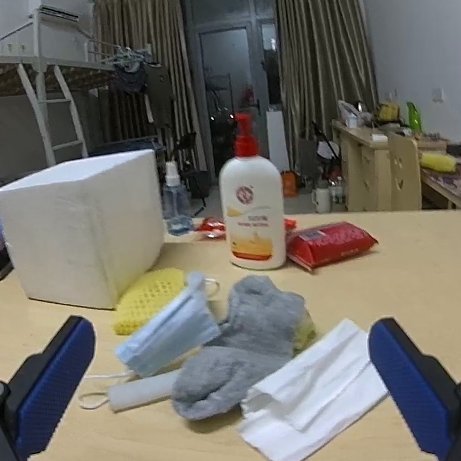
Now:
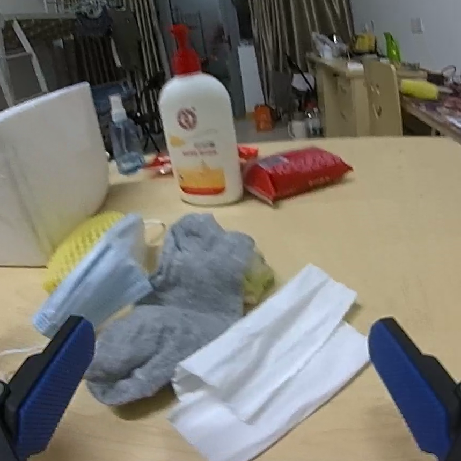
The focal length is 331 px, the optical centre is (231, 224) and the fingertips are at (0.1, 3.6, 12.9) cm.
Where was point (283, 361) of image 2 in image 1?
[327, 388]
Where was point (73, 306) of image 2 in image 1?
[155, 342]
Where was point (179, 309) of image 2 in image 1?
[242, 350]
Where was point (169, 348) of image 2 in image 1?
[240, 377]
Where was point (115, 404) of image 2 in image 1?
[195, 419]
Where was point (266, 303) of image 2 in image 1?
[314, 346]
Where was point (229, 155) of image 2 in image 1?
[277, 227]
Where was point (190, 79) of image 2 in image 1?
[249, 161]
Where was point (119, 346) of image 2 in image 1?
[200, 374]
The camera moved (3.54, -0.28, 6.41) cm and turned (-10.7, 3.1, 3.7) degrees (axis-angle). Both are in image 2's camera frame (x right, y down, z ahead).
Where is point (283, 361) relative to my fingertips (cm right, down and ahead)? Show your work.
Match in image 1: (327, 388)
Lens distortion: too large to triangulate
Depth ≈ 17.3 cm
Right of the camera ≈ 2.9 cm
Down from the camera ≈ 7.7 cm
From the fingertips = (right, down, depth) - fingertips = (2.9, 7.7, 17.3) - (0.1, 3.6, 12.9) = (2.8, 4.1, 4.4) cm
If I closed now, would that point be between the fingertips? no
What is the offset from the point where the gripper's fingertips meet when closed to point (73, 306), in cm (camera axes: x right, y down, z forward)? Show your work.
Match in image 1: (155, 342)
Lens distortion: too large to triangulate
Depth ≈ 20.0 cm
Right of the camera ≈ -10.7 cm
Down from the camera ≈ 5.5 cm
From the fingertips = (right, down, depth) - fingertips = (-10.7, 5.5, 20.0) - (0.1, 3.6, 12.9) = (-10.8, 1.9, 7.1) cm
If I closed now, would that point be between the fingertips? no
